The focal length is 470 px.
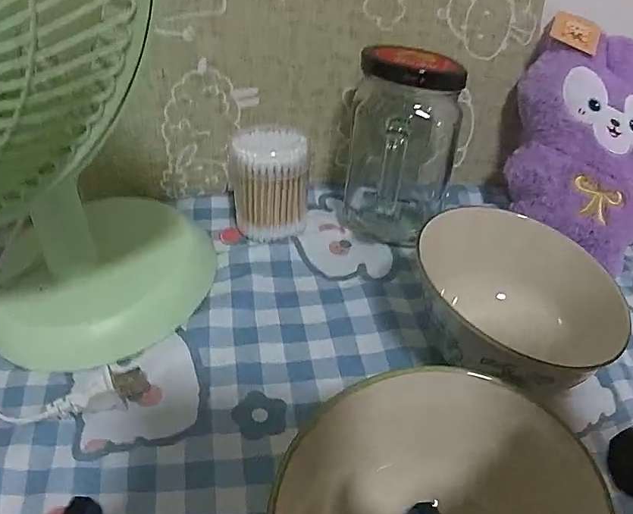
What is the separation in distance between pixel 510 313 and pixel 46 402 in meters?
0.275

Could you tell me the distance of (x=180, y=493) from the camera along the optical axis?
0.187 metres

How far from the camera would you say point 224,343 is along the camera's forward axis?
0.865ft

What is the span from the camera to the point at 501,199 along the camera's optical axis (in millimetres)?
423

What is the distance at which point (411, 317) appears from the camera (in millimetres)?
291

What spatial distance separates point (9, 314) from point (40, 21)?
20.9cm

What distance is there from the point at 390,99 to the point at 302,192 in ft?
0.321

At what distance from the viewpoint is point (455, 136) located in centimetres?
31.5

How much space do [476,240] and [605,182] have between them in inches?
5.93

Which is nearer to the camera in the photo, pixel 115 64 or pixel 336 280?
pixel 115 64

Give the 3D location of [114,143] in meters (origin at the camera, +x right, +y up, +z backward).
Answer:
(-0.158, 0.101, -0.351)

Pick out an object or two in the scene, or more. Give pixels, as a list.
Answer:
- glass jar [405, 154]

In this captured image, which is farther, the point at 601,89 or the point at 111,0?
the point at 601,89

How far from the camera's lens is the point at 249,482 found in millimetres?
196

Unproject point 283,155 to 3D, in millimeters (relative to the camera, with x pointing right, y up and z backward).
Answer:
(-20, 70, -314)

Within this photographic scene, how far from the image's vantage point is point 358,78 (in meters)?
0.360

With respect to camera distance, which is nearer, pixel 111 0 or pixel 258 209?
pixel 111 0

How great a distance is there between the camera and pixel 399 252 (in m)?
0.345
